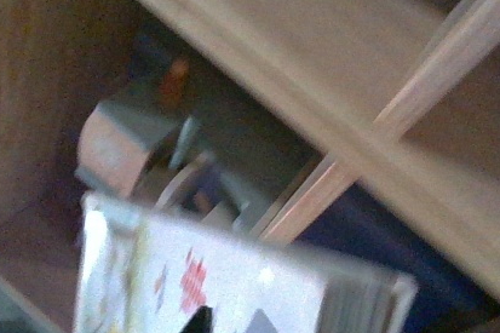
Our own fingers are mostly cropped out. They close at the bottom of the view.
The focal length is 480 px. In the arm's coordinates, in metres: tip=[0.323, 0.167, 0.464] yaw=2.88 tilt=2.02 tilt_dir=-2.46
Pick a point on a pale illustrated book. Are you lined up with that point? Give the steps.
Pale illustrated book: pixel (153, 308)
Where the gripper would land if lowered vertically: (274, 324)
Gap right in the picture ≈ -0.019 m
Gap up in the picture ≈ 0.065 m
Picture right, in the arm's axes = (cos(yaw), sin(yaw)) = (cos(2.88), sin(2.88)) = (-0.966, 0.259)
Picture up, in the arm's axes = (-sin(yaw), cos(yaw)) = (-0.259, -0.966)
Move = gap right × picture right + gap up × picture up = -0.019 × (-0.966, 0.259) + 0.065 × (-0.259, -0.966) = (0.002, -0.068) m
Goal = tip + move = (0.323, 0.167) + (0.002, -0.068) = (0.325, 0.099) m
Length of the move = √(0.002² + (-0.068)²) = 0.068 m
Lined up (within 0.02 m)? 0.068 ≥ 0.02, so no
